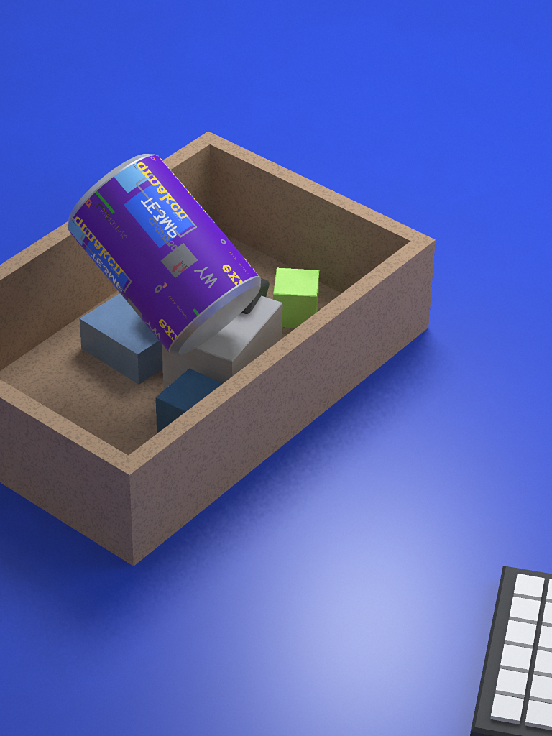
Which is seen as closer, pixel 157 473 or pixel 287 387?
pixel 157 473

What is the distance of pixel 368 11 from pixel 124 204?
549 mm

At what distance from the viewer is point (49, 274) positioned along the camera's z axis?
135.0 cm

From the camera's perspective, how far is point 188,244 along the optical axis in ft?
4.079

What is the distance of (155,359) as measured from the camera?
1.345 metres

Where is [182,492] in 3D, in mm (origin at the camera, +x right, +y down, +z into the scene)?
(-56, 75, 1229)

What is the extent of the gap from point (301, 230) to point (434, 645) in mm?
360

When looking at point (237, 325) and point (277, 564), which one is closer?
point (277, 564)

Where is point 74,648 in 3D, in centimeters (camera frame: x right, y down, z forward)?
(-11.6, 16.2, 116.9)

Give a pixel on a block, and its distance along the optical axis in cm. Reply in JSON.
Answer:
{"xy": [297, 295], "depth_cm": 137.3}

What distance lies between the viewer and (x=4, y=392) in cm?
122.6

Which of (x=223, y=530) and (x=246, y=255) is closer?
(x=223, y=530)

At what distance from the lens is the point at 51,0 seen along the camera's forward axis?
5.685ft

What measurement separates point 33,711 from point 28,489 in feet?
0.560

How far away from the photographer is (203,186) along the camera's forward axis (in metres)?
1.450

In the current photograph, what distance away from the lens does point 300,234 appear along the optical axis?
4.658 feet

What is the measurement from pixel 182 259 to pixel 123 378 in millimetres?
139

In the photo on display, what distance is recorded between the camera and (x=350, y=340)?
131.6 cm
